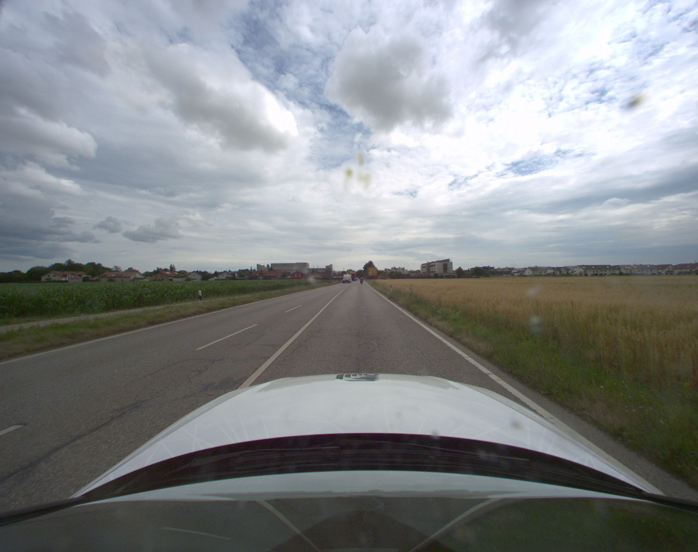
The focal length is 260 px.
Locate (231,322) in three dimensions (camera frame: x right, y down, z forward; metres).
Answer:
(-4.49, 1.73, 9.62)

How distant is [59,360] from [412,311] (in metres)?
10.7

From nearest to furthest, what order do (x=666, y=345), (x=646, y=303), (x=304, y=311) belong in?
1. (x=666, y=345)
2. (x=646, y=303)
3. (x=304, y=311)

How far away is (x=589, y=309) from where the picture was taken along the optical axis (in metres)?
5.24

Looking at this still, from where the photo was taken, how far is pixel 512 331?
19.5 feet

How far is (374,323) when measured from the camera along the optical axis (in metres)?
8.85

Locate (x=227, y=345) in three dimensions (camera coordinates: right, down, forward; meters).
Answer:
(-2.95, 1.62, 6.07)

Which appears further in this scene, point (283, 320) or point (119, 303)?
point (119, 303)

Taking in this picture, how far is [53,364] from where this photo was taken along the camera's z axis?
5121 millimetres

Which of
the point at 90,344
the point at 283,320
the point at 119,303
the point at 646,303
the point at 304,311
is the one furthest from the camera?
the point at 119,303

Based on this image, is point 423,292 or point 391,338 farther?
point 423,292

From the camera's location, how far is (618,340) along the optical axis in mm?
3960

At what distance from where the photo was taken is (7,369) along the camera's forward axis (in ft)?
16.2

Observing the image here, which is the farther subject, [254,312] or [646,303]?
[254,312]

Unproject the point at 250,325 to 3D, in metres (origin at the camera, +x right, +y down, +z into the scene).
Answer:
(-3.46, 1.68, 8.77)

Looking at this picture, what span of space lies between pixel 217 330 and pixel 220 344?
2.19 m

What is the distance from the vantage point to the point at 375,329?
7.68 m

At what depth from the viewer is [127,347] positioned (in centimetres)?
629

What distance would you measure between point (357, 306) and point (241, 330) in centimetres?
704

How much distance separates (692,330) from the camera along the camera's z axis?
3.77 metres

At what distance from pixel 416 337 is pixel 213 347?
4808mm

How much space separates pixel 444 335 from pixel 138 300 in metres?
19.8

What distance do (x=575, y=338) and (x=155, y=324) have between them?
475 inches
